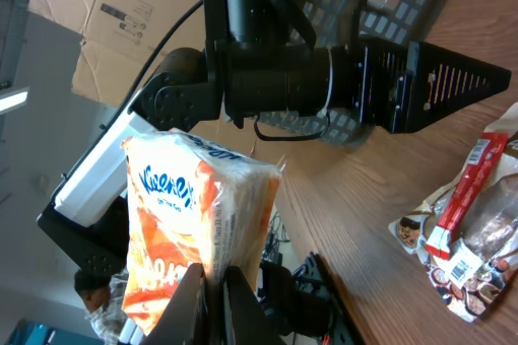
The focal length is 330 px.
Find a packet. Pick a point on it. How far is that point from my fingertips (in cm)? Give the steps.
Where the fingertips would meet: at (218, 281), depth: about 9.5 cm
Packet: at (200, 189), depth: about 8.9 cm
Ahead = object depth - fingertip depth = 8.9 - 9.5 = -0.6 cm
Right of the fingertips: about -0.5 cm
Down from the fingertips: about -2.7 cm
Straight-line distance = sqrt(ahead^2 + right^2 + down^2) = sqrt((-0.6)^2 + (-0.5)^2 + (-2.7)^2) = 2.8 cm
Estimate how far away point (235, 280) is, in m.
0.080
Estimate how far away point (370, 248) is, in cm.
54.2
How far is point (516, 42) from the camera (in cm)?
43.3
